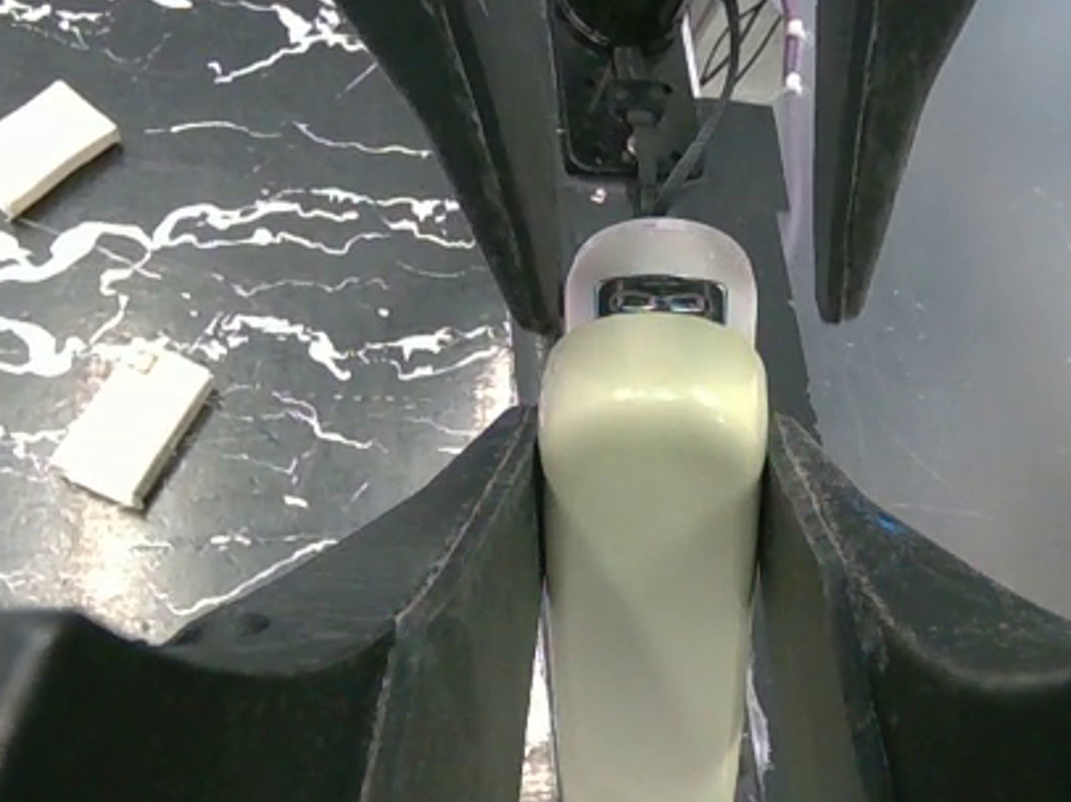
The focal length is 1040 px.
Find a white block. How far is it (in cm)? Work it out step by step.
Pixel: (54, 135)
Opposite edges: (9, 116), (59, 183)
Size in pixels = √((59 - 9)² + (183 - 116)²) = 84 px
True size ≈ 3.4 cm
Distance = focal length · true size / size in pixels = 1040 · 3.4 / 84 = 42.1 cm
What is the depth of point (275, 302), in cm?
42.6
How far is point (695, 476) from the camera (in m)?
0.12
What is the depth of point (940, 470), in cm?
49.7
